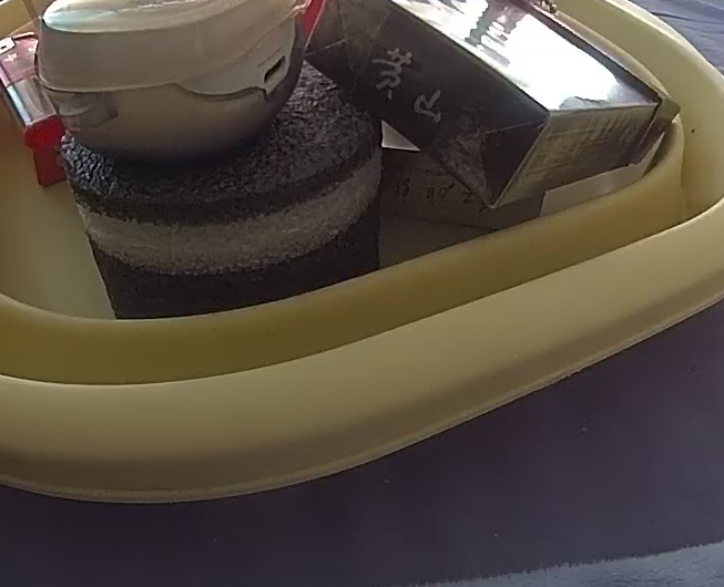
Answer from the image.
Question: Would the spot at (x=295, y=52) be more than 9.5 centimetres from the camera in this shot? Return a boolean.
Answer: True

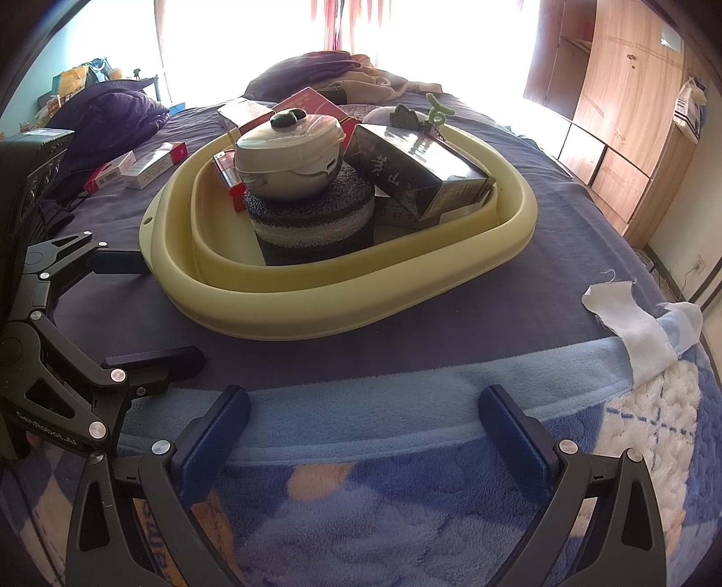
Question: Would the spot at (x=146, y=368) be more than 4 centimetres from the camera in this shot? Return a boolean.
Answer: True

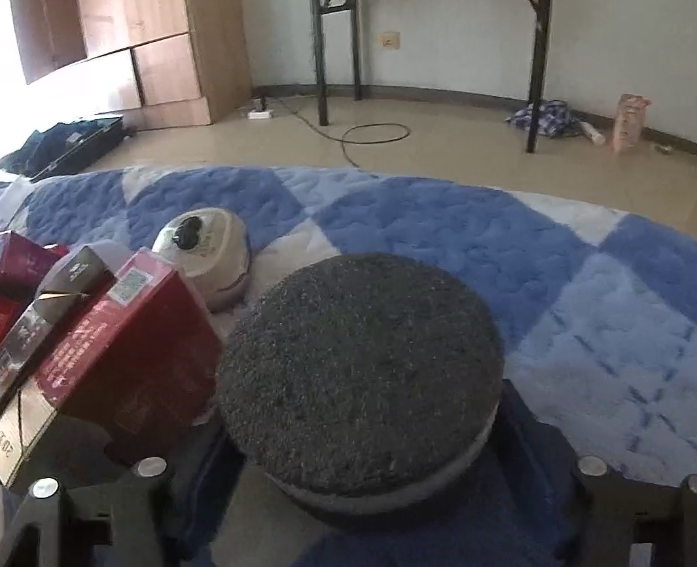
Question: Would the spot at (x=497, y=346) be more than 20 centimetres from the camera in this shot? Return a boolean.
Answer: False

